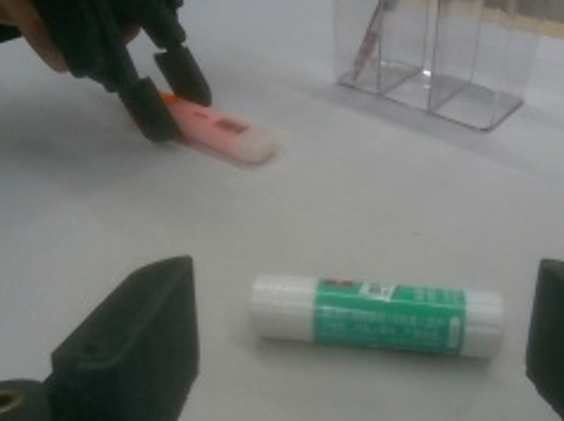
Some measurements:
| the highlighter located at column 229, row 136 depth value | 12.3 inches. |
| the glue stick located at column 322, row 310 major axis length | 3.7 inches. |
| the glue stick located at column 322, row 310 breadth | 0.9 inches. |
